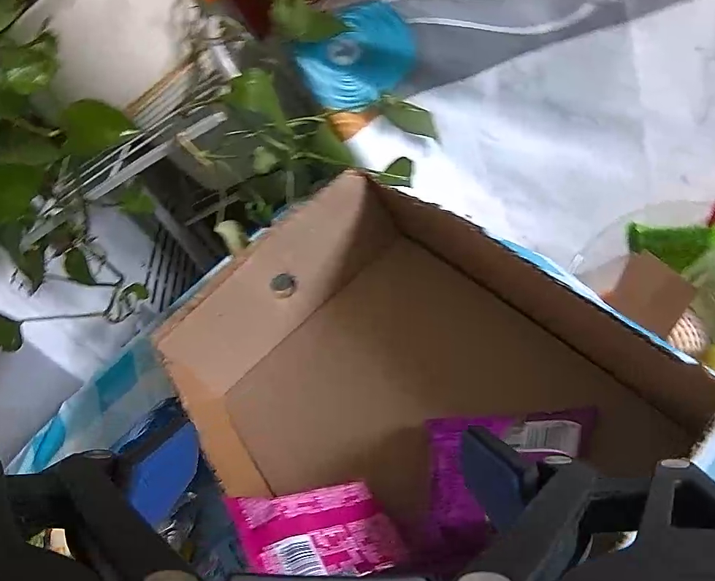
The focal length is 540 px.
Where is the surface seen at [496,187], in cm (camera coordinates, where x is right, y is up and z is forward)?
(14.6, 10.7, 54.9)

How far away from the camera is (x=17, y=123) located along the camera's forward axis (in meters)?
0.341

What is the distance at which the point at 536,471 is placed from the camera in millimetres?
90

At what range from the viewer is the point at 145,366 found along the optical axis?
49.8 centimetres

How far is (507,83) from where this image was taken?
1.537ft

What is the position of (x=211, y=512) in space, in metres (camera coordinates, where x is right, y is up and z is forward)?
(-0.098, -0.151, 0.339)

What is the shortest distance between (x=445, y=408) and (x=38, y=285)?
43.6 cm

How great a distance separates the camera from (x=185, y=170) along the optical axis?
71.3cm

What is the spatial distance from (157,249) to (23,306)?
0.284 m

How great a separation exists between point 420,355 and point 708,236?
1.072 ft

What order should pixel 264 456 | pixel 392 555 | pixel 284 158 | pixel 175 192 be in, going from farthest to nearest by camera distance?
pixel 175 192, pixel 284 158, pixel 264 456, pixel 392 555

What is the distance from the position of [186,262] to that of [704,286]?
2.271 feet

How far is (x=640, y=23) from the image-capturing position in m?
0.418

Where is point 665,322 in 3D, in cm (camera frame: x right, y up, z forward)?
(27.6, -2.9, 43.1)

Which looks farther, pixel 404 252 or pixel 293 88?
pixel 293 88

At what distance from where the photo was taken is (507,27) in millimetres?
426

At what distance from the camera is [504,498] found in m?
0.094

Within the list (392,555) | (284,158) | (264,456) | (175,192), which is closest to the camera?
(392,555)

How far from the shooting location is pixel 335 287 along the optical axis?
0.399 meters

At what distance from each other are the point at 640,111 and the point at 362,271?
0.349 meters

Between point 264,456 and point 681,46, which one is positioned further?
point 681,46

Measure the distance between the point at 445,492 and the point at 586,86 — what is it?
1.373 feet

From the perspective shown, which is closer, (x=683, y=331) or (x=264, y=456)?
(x=264, y=456)
